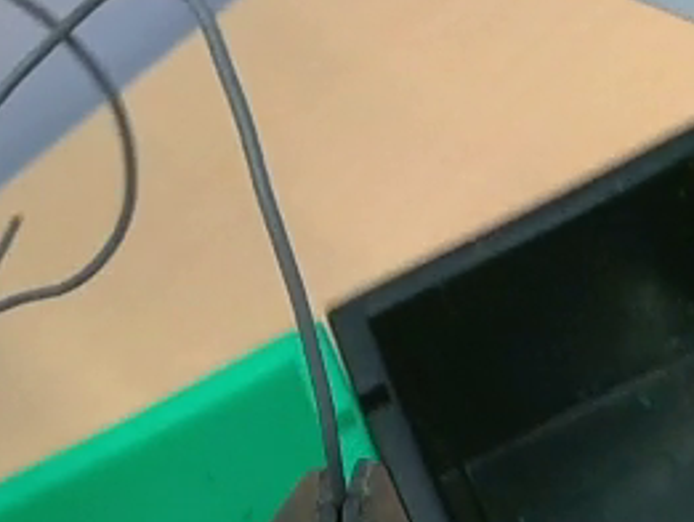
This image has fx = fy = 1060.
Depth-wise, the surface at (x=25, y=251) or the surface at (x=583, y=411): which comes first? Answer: the surface at (x=583, y=411)
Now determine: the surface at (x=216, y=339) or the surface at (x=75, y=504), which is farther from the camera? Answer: the surface at (x=216, y=339)
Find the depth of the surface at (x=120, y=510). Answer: 29.6 centimeters
